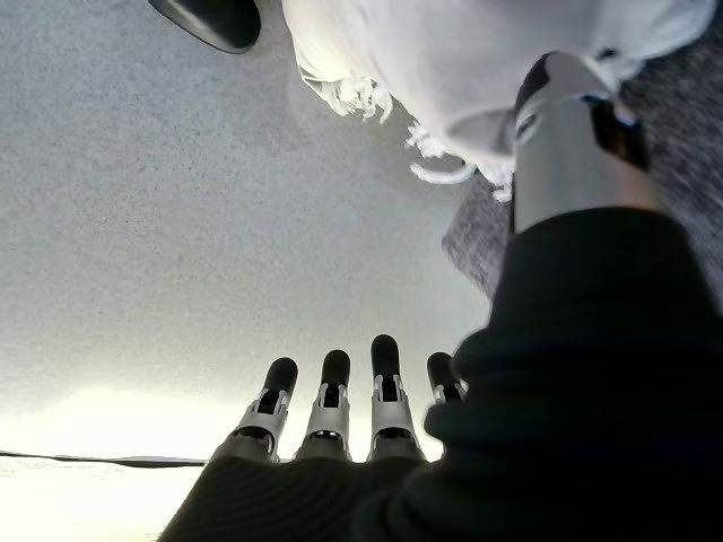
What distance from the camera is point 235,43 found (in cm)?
36.1

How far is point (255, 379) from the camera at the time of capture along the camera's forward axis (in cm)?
60.3

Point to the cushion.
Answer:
(475, 57)

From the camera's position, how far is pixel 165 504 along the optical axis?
0.751m
